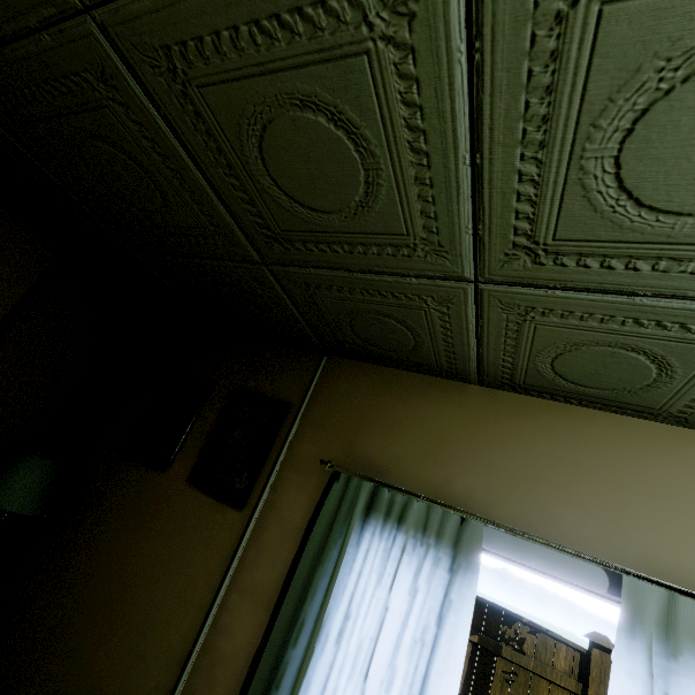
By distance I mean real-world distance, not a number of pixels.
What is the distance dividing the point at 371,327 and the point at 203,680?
195cm

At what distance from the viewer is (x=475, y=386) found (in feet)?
6.96

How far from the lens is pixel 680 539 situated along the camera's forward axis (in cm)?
153

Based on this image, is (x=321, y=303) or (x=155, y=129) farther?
(x=321, y=303)

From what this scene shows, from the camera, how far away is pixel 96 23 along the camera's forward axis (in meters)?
1.04

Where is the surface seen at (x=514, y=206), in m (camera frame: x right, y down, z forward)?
(0.47, -0.40, 1.06)

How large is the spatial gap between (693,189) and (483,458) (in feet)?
4.63

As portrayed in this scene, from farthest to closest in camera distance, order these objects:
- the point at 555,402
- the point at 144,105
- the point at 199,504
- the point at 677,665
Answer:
1. the point at 199,504
2. the point at 555,402
3. the point at 677,665
4. the point at 144,105

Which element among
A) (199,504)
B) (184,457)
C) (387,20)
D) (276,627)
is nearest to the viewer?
(387,20)

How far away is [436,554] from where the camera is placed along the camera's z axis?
5.60 feet

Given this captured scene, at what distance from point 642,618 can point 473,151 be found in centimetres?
179

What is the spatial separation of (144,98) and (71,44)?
0.73 ft

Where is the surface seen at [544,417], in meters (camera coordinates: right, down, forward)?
(1.03, 0.36, 1.93)

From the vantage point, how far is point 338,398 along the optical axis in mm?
2349

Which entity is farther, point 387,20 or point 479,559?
point 479,559

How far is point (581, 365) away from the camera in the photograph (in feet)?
5.22

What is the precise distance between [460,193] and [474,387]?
1301mm

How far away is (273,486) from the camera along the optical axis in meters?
2.18

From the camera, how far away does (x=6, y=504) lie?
6.87 ft

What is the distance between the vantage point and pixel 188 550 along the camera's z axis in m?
2.13

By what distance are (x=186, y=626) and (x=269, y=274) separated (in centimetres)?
192

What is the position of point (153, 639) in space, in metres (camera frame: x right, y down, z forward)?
(-1.04, 1.57, 1.94)
